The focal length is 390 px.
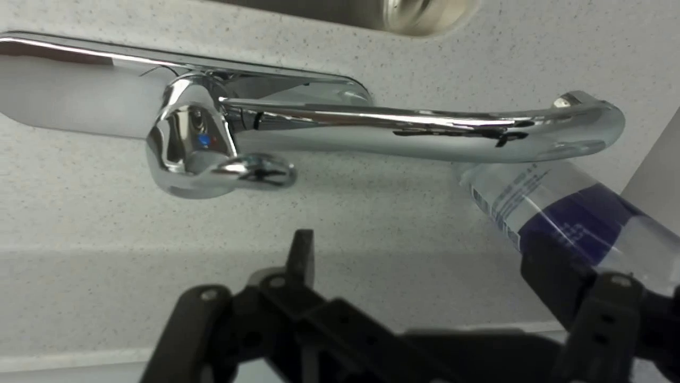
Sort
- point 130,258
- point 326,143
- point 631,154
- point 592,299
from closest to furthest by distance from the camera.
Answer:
point 592,299
point 326,143
point 130,258
point 631,154

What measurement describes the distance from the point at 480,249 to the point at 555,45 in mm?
216

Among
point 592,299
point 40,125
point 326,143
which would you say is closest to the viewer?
point 592,299

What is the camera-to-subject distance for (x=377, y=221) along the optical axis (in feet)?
1.244

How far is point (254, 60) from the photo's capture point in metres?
0.272

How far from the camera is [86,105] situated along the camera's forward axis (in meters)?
0.254

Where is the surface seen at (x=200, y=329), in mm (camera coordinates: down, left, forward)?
(33, 34, 94)

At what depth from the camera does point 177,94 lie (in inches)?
9.46

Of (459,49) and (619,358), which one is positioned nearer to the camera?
(619,358)

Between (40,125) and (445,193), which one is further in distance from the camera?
(445,193)

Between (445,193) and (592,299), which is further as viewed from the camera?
(445,193)

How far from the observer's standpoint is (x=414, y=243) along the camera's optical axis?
1.333ft

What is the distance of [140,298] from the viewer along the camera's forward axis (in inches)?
11.62

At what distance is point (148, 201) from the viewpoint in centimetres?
31.1

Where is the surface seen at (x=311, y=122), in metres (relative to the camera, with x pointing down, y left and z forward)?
(-0.040, 0.017, 0.221)

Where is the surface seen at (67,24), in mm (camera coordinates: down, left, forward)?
(-102, 166, 236)

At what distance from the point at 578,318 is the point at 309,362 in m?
0.065

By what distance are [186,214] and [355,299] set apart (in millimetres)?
161

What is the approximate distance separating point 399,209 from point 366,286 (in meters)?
0.080

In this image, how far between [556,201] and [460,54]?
0.435ft

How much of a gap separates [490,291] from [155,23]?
358 millimetres

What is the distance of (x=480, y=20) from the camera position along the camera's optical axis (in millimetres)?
294

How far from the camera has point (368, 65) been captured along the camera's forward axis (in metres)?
0.293
